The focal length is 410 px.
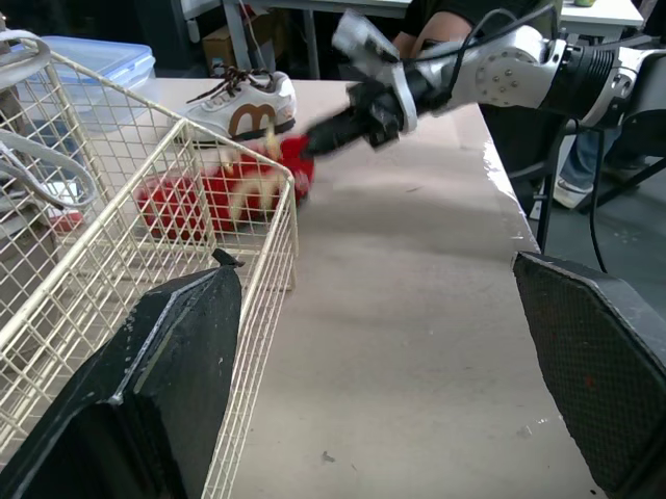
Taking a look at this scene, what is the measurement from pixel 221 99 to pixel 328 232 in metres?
0.239

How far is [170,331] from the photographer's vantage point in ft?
0.212

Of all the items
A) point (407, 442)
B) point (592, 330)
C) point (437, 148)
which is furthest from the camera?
point (437, 148)

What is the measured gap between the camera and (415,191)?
43.9cm

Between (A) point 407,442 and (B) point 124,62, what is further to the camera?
(B) point 124,62

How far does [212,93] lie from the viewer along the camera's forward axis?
50.0cm

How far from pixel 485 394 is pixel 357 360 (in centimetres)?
8.6

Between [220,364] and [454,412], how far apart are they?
0.700 ft

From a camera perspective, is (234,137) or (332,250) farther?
(234,137)

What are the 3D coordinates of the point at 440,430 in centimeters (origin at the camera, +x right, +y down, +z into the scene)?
(6.1, 11.3, 24.7)

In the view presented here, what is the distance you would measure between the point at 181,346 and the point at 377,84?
327 mm

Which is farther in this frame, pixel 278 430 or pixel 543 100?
pixel 543 100

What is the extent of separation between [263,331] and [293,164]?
166mm

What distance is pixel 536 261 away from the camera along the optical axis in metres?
0.091

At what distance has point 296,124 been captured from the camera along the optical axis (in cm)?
55.1

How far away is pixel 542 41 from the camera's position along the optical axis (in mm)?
338

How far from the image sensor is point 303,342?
296 millimetres

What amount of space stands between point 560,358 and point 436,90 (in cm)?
32.4

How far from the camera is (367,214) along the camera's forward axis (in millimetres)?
408

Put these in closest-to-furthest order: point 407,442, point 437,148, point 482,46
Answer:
point 407,442 → point 482,46 → point 437,148

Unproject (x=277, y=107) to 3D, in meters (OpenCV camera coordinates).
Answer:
(-0.078, -0.170, 0.509)

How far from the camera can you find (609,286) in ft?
0.236

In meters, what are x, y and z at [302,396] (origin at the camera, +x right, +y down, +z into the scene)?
(-0.024, 0.098, 0.264)
